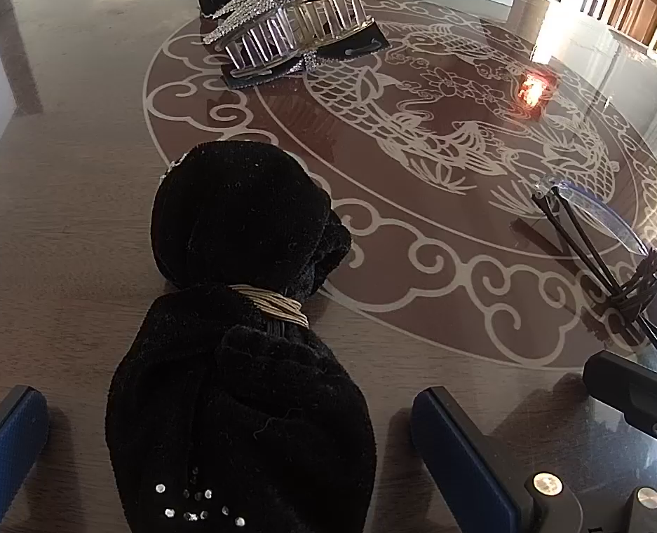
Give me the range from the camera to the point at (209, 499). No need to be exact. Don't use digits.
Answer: seven centimetres
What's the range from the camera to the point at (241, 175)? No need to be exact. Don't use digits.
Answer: ten centimetres
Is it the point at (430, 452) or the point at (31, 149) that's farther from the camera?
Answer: the point at (31, 149)
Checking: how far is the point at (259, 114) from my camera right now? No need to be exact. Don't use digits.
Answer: eighteen centimetres
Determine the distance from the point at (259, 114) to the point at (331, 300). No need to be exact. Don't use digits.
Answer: ten centimetres
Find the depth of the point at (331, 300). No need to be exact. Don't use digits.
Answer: thirteen centimetres
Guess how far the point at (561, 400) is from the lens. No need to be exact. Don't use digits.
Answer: thirteen centimetres
